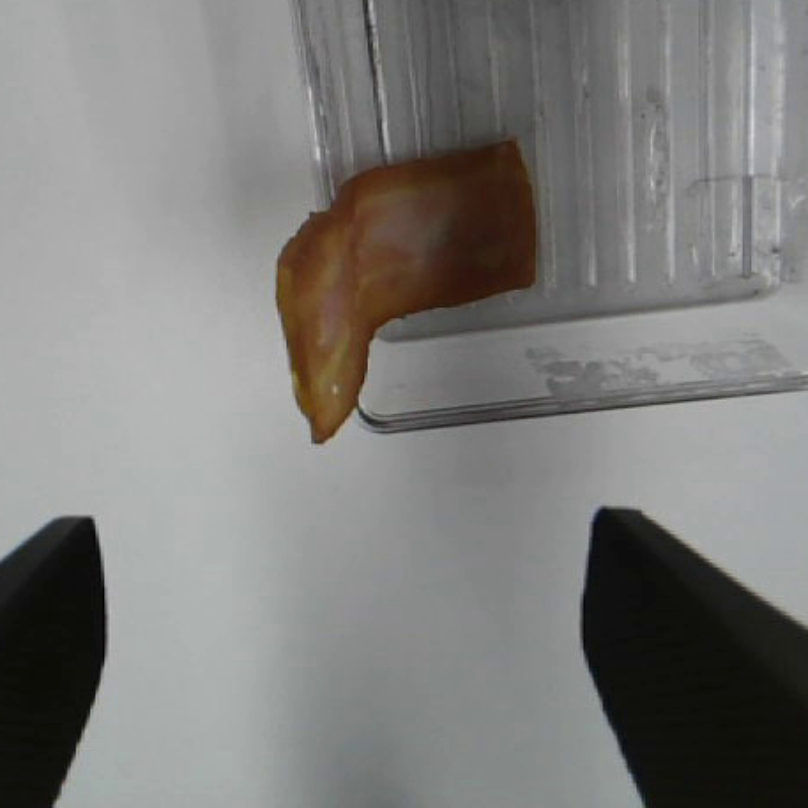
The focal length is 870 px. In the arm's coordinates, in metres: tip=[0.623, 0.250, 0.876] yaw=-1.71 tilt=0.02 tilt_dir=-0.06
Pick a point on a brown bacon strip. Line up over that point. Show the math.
Brown bacon strip: at (398, 269)
Spot straight below the gripper: (337, 396)
Offset right in the image ~ 0.018 m
Offset up in the image ~ 0.009 m
Image right, in the arm's axes = (cos(yaw), sin(yaw)) = (cos(-1.71), sin(-1.71)) = (-0.139, -0.990)
Image up, in the arm's axes = (-sin(yaw), cos(yaw)) = (0.990, -0.139)
Move = offset right * image right + offset up * image up = 0.018 * (-0.139, -0.990) + 0.009 * (0.990, -0.139) = (0.006, -0.019) m
Goal = tip + move = (0.623, 0.250) + (0.006, -0.019) = (0.629, 0.231) m
Length of the move = sqrt(0.006**2 + (-0.019)**2) = 0.01992 m
Already lined up (within 0.02 m)? 0.01992 < 0.02, so yes
